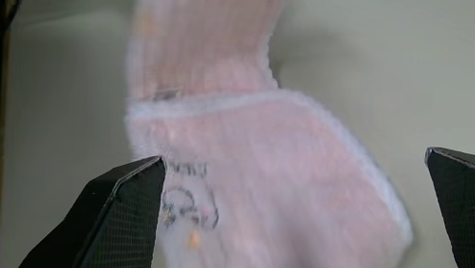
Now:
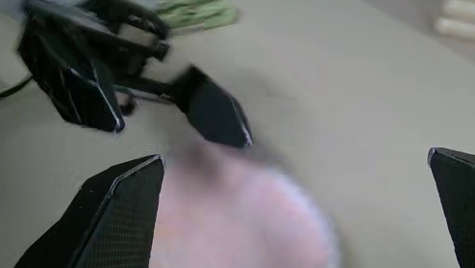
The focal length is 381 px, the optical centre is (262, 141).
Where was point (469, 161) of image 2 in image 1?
on the gripper
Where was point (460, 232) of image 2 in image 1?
on the gripper
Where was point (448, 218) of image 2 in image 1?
on the gripper
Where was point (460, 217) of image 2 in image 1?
on the gripper
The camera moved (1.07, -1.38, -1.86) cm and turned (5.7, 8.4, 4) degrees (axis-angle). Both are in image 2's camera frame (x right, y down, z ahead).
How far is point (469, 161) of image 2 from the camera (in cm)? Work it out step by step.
In image 1: it moves with the camera, so can't triangulate
Depth by eye ≈ 8.4 cm
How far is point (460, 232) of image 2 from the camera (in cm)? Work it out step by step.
In image 1: it moves with the camera, so can't triangulate
Depth by eye ≈ 8.7 cm
